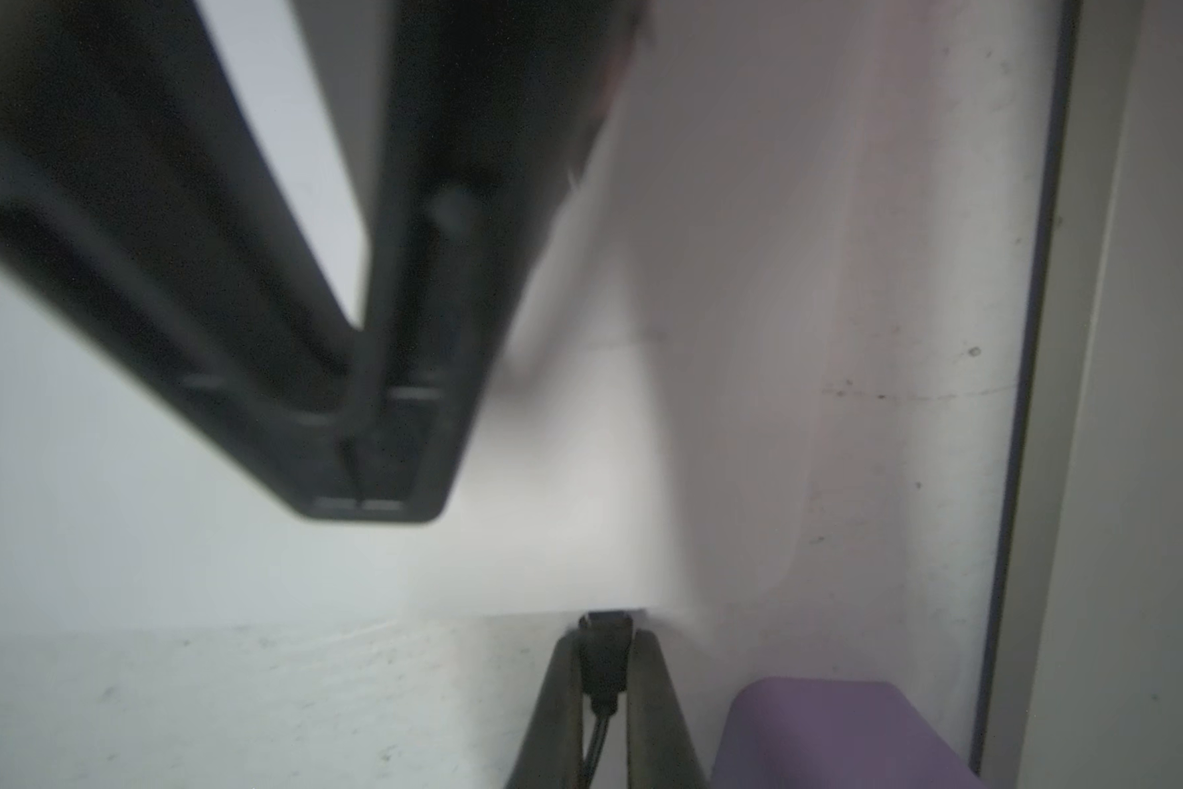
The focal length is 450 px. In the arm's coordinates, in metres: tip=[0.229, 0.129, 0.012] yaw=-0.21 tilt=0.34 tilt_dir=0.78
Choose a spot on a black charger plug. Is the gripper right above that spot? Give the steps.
Black charger plug: at (605, 666)
Where the gripper would land: (565, 655)
Error right in the image ≈ 0.006 m
Error up in the image ≈ 0.004 m
Image right, in the arm's axes = (cos(yaw), sin(yaw)) = (cos(-0.21), sin(-0.21)) = (0.978, -0.208)
Image up, in the arm's axes = (-sin(yaw), cos(yaw)) = (0.208, 0.978)
Move = error right * image right + error up * image up = 0.006 * (0.978, -0.208) + 0.004 * (0.208, 0.978) = (0.007, 0.003) m
Goal = tip + move = (0.229, 0.129) + (0.007, 0.003) = (0.236, 0.132) m
Distance to move = sqrt(0.007^2 + 0.003^2) = 0.008 m
Lined up (within 0.02 m)? 0.008 < 0.02, so yes
